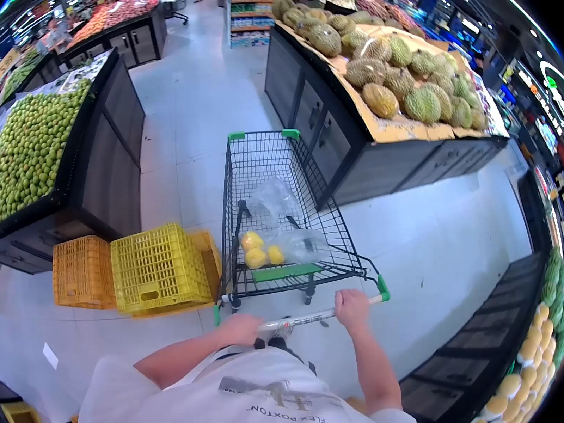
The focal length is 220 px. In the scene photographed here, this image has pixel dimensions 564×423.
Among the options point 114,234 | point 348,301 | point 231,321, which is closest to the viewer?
point 231,321

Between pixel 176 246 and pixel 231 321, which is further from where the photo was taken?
pixel 176 246

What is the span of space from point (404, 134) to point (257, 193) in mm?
816

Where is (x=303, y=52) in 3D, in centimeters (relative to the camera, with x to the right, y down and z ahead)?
(18.1, -114.5, 126.7)

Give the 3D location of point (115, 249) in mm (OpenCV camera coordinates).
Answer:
(-809, 186, 823)

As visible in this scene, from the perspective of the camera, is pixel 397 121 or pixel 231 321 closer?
pixel 231 321

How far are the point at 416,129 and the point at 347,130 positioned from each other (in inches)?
15.40

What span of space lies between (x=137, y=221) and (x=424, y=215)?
2.56 m

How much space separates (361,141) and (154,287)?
1196 millimetres

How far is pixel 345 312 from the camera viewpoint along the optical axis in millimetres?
524

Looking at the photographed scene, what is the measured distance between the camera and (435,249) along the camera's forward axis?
167.2 cm

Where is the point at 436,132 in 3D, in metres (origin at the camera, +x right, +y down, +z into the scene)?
(0.935, -0.469, 0.999)

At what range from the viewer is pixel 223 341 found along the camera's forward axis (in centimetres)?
43.0

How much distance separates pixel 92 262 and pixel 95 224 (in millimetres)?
199

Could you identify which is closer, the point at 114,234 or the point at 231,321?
the point at 231,321

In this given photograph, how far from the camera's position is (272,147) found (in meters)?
1.14

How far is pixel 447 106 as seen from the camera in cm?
94.5

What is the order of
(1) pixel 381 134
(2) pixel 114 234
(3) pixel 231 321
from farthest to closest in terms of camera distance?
(2) pixel 114 234 > (1) pixel 381 134 > (3) pixel 231 321

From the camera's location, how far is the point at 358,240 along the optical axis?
1.66 metres

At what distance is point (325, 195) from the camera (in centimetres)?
155.2

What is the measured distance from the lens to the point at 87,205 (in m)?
0.74

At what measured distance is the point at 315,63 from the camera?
1.18 metres

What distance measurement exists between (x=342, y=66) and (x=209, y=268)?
169.8 centimetres
